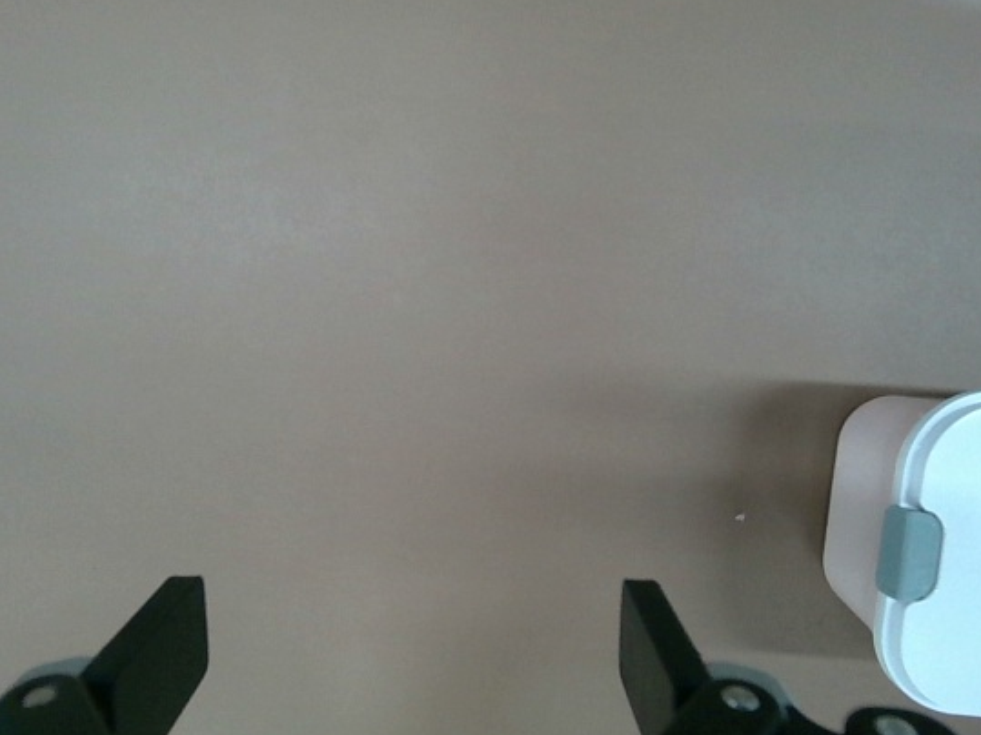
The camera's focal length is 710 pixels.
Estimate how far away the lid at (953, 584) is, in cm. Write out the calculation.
Physical span ≈ 22.5 cm
Edge pixels: (953, 399), (953, 712)
Span in pixels = 712 - 399 = 313 px
Depth = focal length × physical span / span in pixels = 710 × 22.5 / 313 = 51.0 cm
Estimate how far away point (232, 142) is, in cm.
61.6
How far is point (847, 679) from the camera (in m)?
0.652
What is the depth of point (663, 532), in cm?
64.2
